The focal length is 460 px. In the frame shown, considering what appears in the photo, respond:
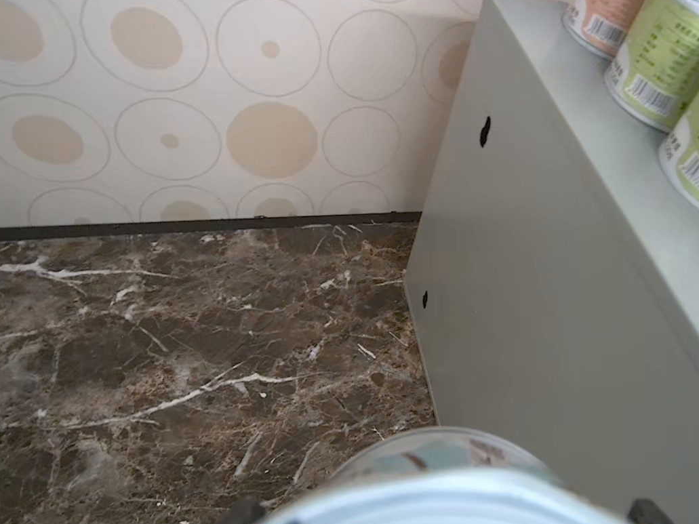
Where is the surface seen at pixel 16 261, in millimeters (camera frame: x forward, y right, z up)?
(583, -350, 0)

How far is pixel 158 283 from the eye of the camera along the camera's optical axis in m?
0.578

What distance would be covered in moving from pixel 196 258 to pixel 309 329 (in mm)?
163

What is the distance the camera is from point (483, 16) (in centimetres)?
33.9

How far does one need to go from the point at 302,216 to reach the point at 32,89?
0.305 metres

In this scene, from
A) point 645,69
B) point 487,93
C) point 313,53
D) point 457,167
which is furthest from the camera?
point 313,53

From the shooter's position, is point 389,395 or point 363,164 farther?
point 363,164

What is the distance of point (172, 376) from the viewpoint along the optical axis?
1.678ft

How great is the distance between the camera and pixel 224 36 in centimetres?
50.1

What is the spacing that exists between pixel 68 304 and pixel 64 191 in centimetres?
13.4

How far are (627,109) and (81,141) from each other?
55.0 cm

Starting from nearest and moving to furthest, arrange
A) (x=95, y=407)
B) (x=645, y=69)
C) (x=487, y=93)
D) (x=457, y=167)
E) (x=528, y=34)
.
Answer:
1. (x=645, y=69)
2. (x=528, y=34)
3. (x=487, y=93)
4. (x=457, y=167)
5. (x=95, y=407)

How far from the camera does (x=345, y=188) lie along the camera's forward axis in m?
0.670

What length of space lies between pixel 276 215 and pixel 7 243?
28.9cm

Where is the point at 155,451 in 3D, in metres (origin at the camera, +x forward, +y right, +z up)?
(0.467, -0.172, -0.164)

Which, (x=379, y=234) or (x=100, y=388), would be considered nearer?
(x=100, y=388)

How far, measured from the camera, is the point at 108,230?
2.035 ft

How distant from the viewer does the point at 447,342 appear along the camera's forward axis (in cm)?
45.2

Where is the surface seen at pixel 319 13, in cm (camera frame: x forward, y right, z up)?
(49.2, -2.6, 24.1)

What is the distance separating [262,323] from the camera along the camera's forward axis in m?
0.555

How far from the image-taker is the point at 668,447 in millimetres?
178

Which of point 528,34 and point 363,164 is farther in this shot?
point 363,164

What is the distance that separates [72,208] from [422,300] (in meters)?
0.433
